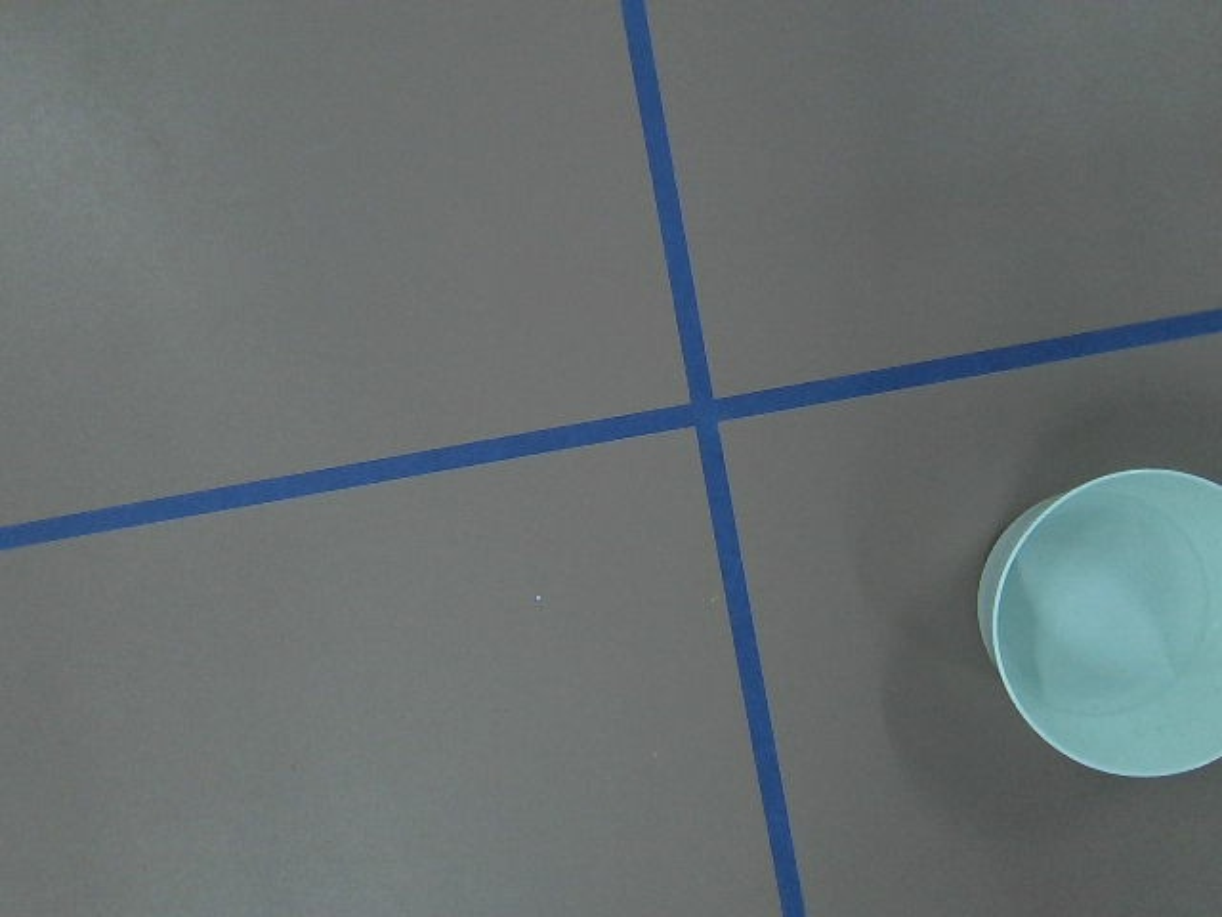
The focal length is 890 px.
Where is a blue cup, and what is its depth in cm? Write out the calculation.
Pixel: (1100, 583)
Opposite edges: (1099, 478), (1099, 770)
Apparent size = 770 - 478 = 292 px
Physical size ~ 12.3 cm
Distance from the camera = focal length * physical size / apparent size = 890 * 12.3 / 292 = 37.5 cm
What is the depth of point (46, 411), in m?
0.395
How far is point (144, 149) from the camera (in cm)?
38.7
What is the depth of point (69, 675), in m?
0.402
